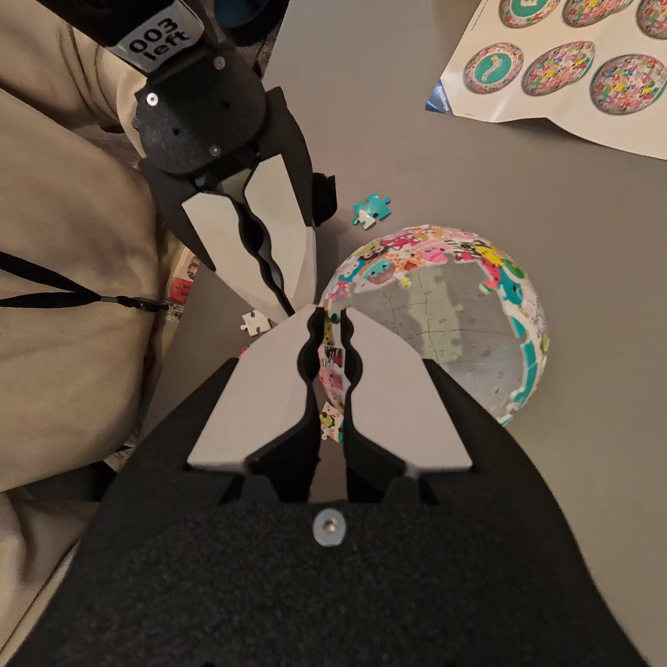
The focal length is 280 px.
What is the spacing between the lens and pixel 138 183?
0.350 m

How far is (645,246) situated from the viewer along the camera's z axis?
192 millimetres

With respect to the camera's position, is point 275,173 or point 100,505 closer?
point 100,505

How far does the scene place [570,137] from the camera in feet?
0.709

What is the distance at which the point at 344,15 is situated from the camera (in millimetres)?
306

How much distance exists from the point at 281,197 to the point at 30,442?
0.326m

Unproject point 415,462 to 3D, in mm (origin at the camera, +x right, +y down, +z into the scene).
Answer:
(19, 29, 63)

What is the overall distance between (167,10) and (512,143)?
0.807ft

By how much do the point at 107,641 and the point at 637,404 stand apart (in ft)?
0.899

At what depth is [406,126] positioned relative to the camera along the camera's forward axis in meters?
0.267

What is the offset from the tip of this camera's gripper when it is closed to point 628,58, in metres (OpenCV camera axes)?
(0.217, -0.192, 0.063)

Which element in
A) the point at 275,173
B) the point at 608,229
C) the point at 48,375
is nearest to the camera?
the point at 275,173

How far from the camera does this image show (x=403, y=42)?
10.89 inches

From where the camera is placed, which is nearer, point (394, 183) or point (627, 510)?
point (627, 510)

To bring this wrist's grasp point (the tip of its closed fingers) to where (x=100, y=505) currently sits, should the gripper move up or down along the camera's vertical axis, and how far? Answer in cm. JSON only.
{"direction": "down", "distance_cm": 4.4}

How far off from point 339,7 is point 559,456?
0.487 m

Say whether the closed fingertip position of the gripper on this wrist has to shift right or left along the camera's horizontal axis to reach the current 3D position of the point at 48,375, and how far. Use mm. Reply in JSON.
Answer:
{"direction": "left", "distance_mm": 275}

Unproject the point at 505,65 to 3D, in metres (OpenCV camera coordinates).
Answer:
(0.147, -0.229, 0.239)

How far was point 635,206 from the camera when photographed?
19.7 cm

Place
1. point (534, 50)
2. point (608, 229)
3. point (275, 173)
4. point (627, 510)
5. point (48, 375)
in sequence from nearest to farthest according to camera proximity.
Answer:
point (275, 173) < point (627, 510) < point (608, 229) < point (534, 50) < point (48, 375)

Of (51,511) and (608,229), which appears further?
(51,511)

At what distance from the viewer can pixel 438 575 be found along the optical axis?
4.4cm

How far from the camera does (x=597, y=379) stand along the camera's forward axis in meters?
0.194

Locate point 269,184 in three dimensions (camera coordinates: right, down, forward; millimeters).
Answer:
(-34, -80, 151)

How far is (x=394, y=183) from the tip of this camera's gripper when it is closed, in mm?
189

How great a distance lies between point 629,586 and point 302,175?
12.55 inches

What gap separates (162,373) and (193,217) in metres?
0.263
